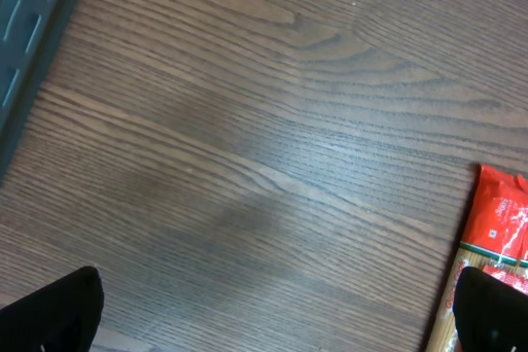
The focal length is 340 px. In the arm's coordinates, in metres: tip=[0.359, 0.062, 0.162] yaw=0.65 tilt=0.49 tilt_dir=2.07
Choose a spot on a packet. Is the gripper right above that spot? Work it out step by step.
Packet: pixel (522, 233)
Going straight down, the gripper lands at: (253, 216)
Offset right in the image ≈ 0.200 m
Offset up in the image ≈ -0.009 m
Image right, in the arm's axes = (cos(yaw), sin(yaw)) = (cos(0.65), sin(0.65)) = (0.796, 0.605)
Image up, in the arm's axes = (-sin(yaw), cos(yaw)) = (-0.605, 0.796)
Move = offset right × image right + offset up × image up = 0.200 × (0.796, 0.605) + (-0.009) × (-0.605, 0.796) = (0.165, 0.114) m
Goal = tip + move = (0.359, 0.062) + (0.165, 0.114) = (0.524, 0.176) m
Distance to move = √(0.165² + 0.114²) = 0.201 m
Lined up (within 0.02 m)? 0.201 ≥ 0.02, so no
